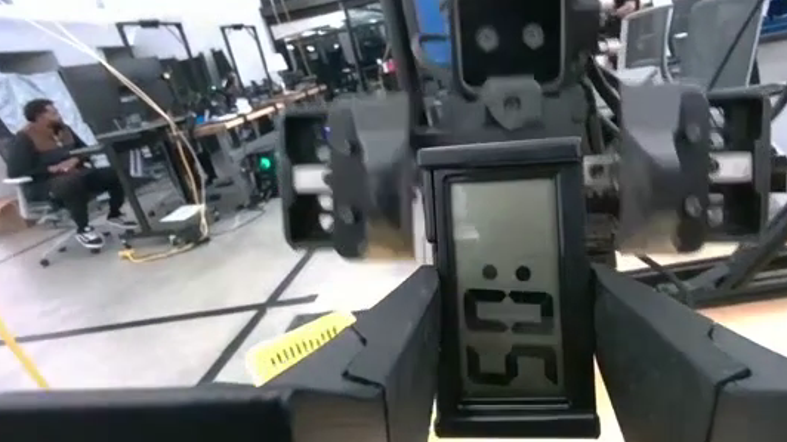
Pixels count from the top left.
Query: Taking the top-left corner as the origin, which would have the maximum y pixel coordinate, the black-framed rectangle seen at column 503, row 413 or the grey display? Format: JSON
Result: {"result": "the black-framed rectangle"}
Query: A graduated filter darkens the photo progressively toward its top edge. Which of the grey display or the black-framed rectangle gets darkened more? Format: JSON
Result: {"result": "the grey display"}
